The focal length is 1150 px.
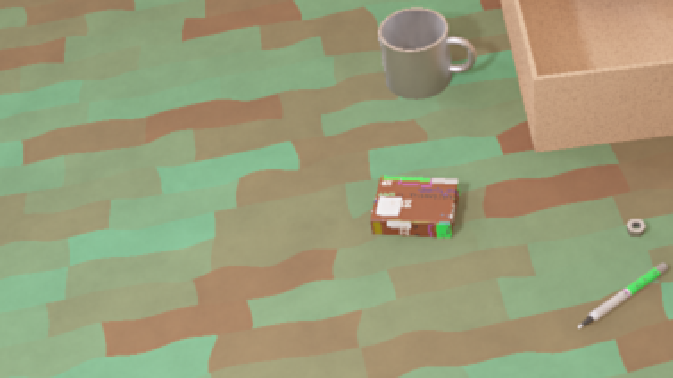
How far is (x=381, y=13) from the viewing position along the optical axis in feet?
5.503

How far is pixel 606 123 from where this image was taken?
1405mm

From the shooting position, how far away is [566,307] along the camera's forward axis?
49.58 inches

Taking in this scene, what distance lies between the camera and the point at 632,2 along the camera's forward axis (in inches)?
63.52

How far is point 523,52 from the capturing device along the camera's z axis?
1422 mm

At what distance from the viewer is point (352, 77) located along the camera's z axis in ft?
5.202

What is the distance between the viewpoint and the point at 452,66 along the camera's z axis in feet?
5.037

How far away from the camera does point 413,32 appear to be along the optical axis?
5.139 ft
